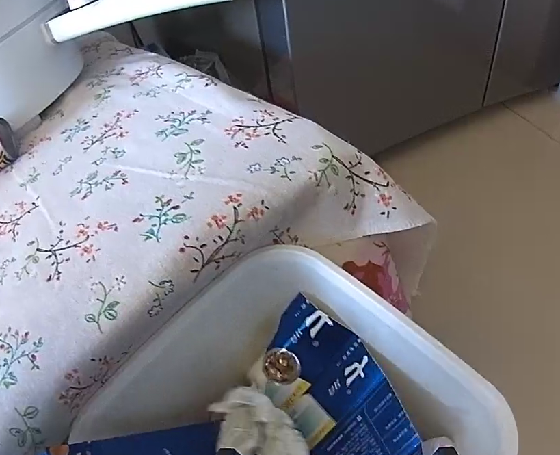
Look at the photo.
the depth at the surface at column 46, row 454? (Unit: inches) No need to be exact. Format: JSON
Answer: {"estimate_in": 7}
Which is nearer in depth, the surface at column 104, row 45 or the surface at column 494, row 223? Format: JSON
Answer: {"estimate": "surface at column 104, row 45"}
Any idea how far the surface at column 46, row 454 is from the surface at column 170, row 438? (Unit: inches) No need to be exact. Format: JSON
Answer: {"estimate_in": 4}
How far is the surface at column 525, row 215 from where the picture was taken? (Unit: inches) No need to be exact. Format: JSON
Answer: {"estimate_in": 24}
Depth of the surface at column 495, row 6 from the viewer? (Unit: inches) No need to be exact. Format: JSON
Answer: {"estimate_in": 23}
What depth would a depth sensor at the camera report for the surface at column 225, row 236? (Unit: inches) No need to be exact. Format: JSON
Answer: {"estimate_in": 10}
